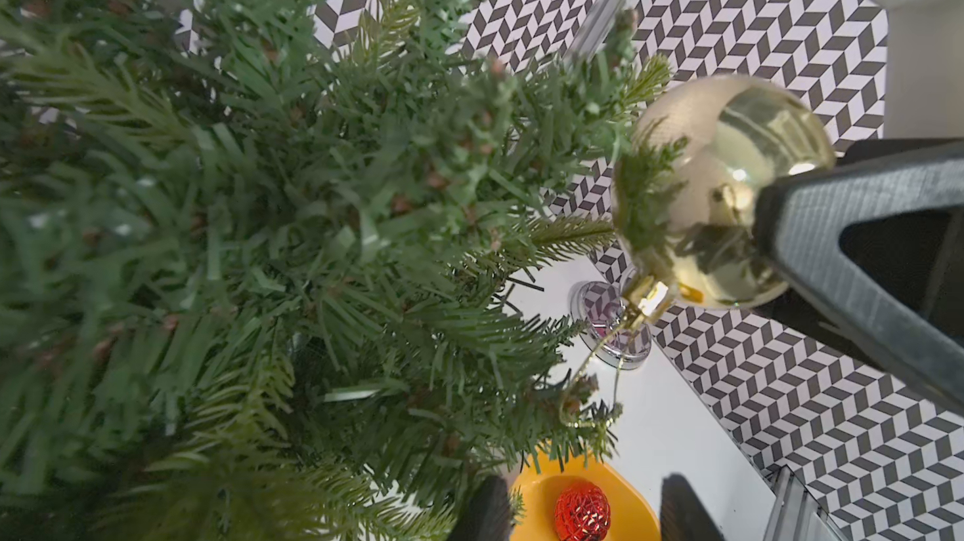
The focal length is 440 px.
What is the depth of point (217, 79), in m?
0.109
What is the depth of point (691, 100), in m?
0.112
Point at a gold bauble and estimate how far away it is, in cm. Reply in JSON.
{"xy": [756, 138], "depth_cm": 10.3}
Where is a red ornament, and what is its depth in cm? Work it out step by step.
Pixel: (581, 515)
Edge pixels: (555, 516), (610, 516)
Apparent size = 610 - 555 = 55 px
Real size ~ 5.4 cm
Depth = focal length * real size / apparent size = 440 * 5.4 / 55 = 43.2 cm
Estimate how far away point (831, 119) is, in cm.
59.3
